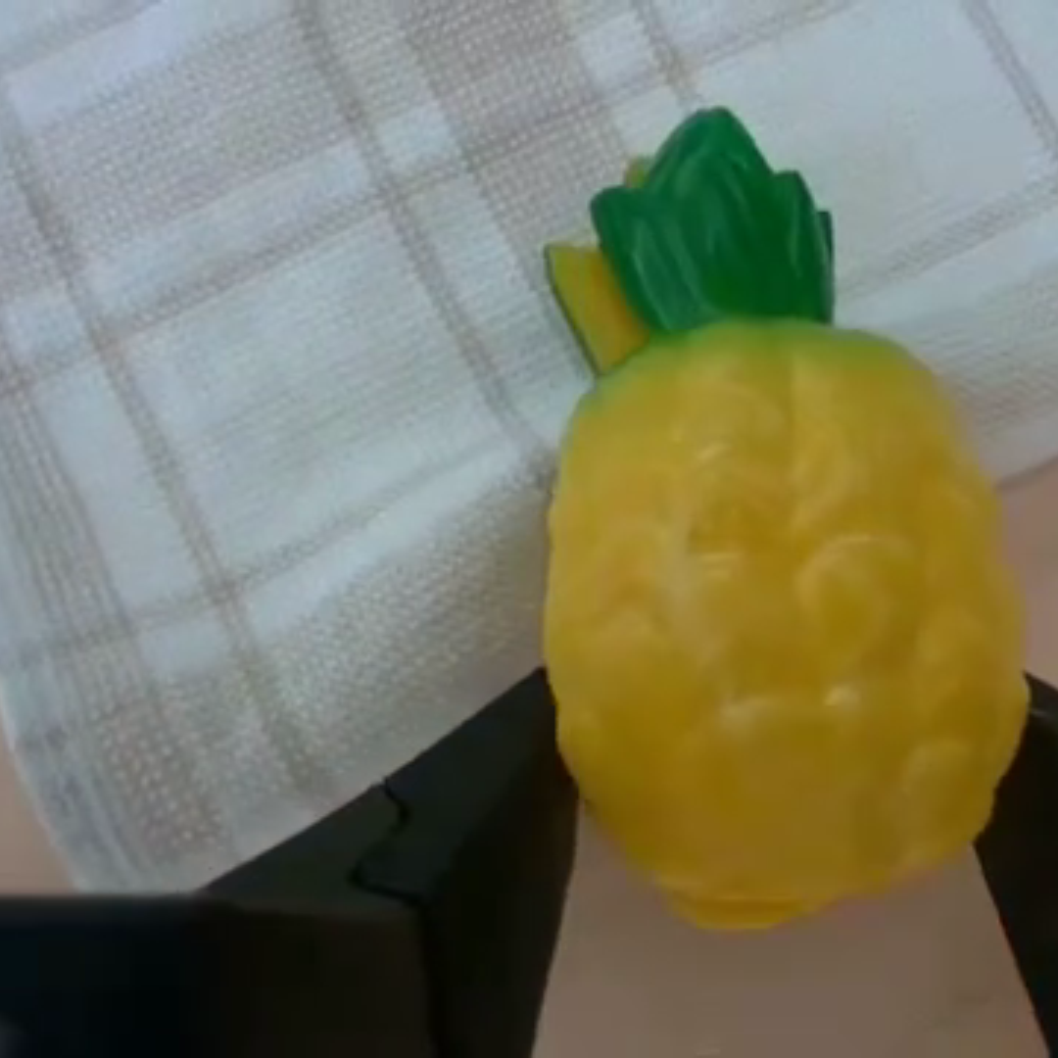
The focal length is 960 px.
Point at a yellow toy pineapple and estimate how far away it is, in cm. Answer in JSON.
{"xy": [783, 615], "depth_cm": 7.6}
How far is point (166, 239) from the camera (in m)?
0.117
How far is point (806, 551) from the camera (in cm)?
7.7
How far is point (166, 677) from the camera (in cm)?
11.3
